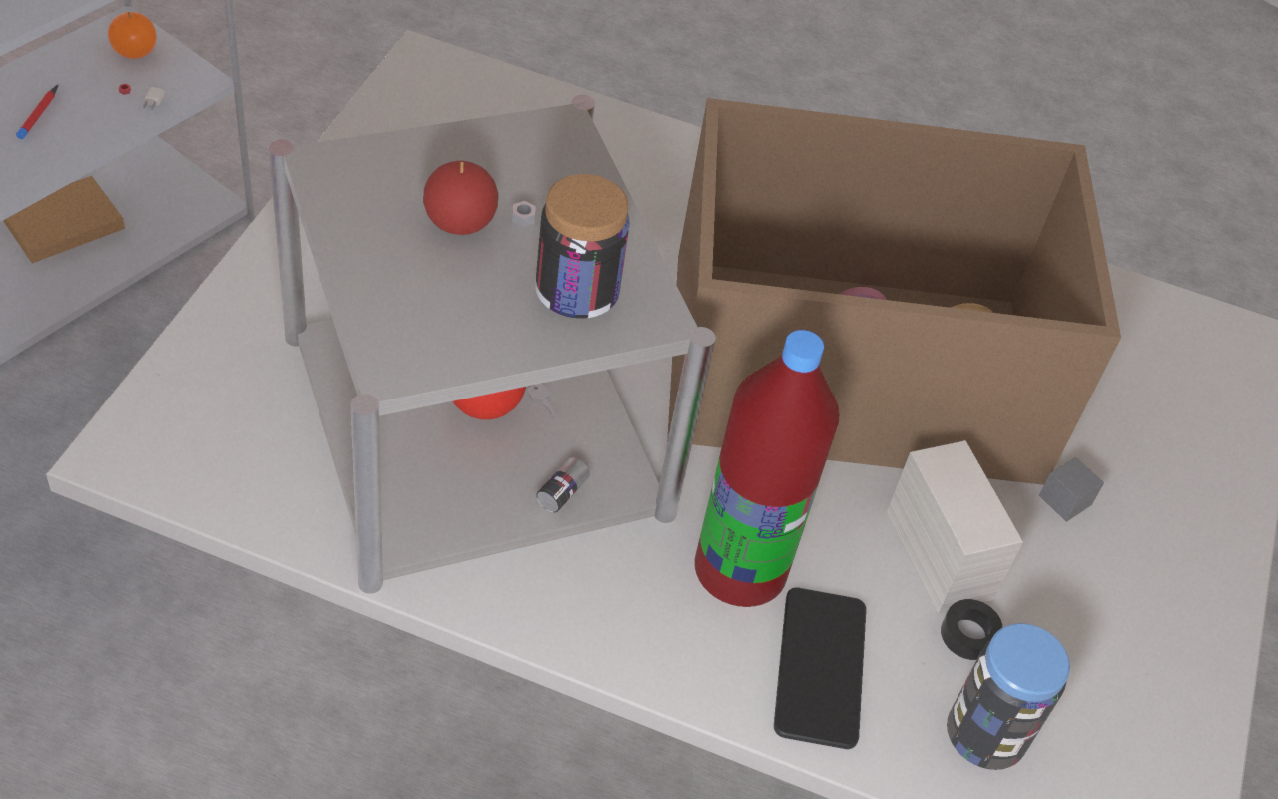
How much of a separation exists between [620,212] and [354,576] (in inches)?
16.80

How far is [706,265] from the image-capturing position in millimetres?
1415

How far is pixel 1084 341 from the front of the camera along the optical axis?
55.96 inches

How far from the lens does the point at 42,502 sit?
2.35m

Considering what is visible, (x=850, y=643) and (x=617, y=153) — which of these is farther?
(x=617, y=153)

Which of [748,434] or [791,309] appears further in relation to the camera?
[791,309]

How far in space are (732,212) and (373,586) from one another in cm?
55.3

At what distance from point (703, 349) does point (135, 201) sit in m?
1.72

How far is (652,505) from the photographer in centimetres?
149.0

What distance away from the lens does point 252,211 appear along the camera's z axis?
2.77 meters

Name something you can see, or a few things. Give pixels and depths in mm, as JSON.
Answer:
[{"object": "phone", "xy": [821, 669], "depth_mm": 1408}, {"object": "nut", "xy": [521, 217], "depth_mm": 1369}]

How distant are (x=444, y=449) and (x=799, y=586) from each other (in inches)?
14.03

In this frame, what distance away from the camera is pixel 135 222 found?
2.71m

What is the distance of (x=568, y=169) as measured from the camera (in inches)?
56.28

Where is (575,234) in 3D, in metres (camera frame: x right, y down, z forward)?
(-0.049, -0.129, 1.238)

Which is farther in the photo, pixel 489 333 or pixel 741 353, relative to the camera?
pixel 741 353

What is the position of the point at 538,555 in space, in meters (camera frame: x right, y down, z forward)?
(-0.092, 0.144, 1.462)

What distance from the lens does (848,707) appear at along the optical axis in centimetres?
138.6
